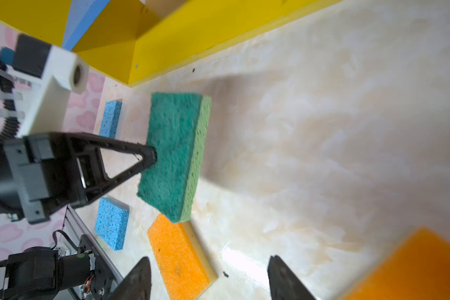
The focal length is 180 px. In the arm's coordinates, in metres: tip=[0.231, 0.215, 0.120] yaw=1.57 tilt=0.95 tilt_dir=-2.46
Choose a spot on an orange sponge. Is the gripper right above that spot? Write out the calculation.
Orange sponge: pixel (416, 289)
Where the gripper would land: (283, 238)
Gap right in the picture: about 0.082 m
Gap up in the picture: about -0.017 m
Picture right, in the arm's axes = (cos(yaw), sin(yaw)) = (cos(1.57), sin(1.57)) = (0.001, 1.000)
Picture up, in the arm's axes = (-sin(yaw), cos(yaw)) = (-1.000, 0.001)
Move = gap right * picture right + gap up * picture up = 0.082 * (0.001, 1.000) + (-0.017) * (-1.000, 0.001) = (0.017, 0.082) m
New position = tip + move = (0.231, 0.215) + (0.017, 0.082) = (0.248, 0.297) m
Length of the move = sqrt(0.017^2 + 0.082^2) = 0.084 m
Lined up (within 0.02 m)? 0.084 >= 0.02, so no
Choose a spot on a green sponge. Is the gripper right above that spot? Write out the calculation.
Green sponge: pixel (180, 112)
Where the gripper would land: (283, 238)
Gap right in the picture: about -0.055 m
Gap up in the picture: about 0.110 m
Picture right, in the arm's axes = (cos(yaw), sin(yaw)) = (cos(1.57), sin(1.57)) = (0.001, 1.000)
Picture up, in the arm's axes = (-sin(yaw), cos(yaw)) = (-1.000, 0.001)
Move = gap right * picture right + gap up * picture up = -0.055 * (0.001, 1.000) + 0.110 * (-1.000, 0.001) = (-0.110, -0.055) m
New position = tip + move = (0.231, 0.215) + (-0.110, -0.055) = (0.121, 0.160) m
Length of the move = sqrt((-0.110)^2 + (-0.055)^2) = 0.123 m
Lined up (within 0.02 m)? 0.123 >= 0.02, so no
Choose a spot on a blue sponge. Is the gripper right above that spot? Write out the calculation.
Blue sponge: pixel (113, 214)
Where the gripper would land: (283, 238)
Gap right in the picture: about -0.341 m
Gap up in the picture: about 0.014 m
Picture right, in the arm's axes = (cos(yaw), sin(yaw)) = (cos(1.57), sin(1.57)) = (0.001, 1.000)
Picture up, in the arm's axes = (-sin(yaw), cos(yaw)) = (-1.000, 0.001)
Move = gap right * picture right + gap up * picture up = -0.341 * (0.001, 1.000) + 0.014 * (-1.000, 0.001) = (-0.014, -0.341) m
New position = tip + move = (0.231, 0.215) + (-0.014, -0.341) = (0.217, -0.126) m
Length of the move = sqrt((-0.014)^2 + (-0.341)^2) = 0.341 m
Lined up (within 0.02 m)? 0.341 >= 0.02, so no
